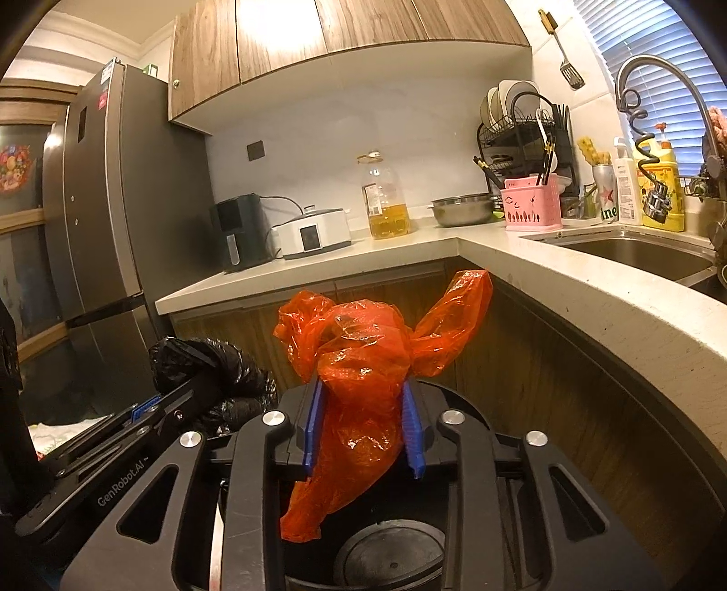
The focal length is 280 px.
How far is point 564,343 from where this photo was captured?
276 millimetres

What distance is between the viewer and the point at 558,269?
0.243m

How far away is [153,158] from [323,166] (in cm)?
74.5

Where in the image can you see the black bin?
[391, 559]

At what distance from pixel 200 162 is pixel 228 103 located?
0.352 metres

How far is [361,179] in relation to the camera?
1005mm

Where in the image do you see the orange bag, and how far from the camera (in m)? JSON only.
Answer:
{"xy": [364, 364], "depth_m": 0.099}

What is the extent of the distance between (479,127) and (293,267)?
1.057m

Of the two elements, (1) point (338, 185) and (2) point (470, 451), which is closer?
(2) point (470, 451)

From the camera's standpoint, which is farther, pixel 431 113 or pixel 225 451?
pixel 431 113

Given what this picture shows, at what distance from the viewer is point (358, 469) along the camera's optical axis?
0.094 meters

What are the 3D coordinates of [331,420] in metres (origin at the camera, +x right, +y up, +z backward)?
(-0.012, -0.048, -0.102)

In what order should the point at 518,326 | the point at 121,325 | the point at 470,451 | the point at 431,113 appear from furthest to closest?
the point at 431,113 > the point at 121,325 > the point at 518,326 > the point at 470,451

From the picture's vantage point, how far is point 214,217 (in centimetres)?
101.0

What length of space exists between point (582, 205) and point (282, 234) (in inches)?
41.95

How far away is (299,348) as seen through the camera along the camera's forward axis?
0.132m

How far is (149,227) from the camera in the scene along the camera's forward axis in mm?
767

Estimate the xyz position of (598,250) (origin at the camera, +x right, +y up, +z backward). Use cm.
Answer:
(56.6, 11.3, -48.8)

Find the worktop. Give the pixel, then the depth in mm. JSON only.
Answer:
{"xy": [591, 291], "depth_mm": 181}

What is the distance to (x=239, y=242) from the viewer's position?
1.011m
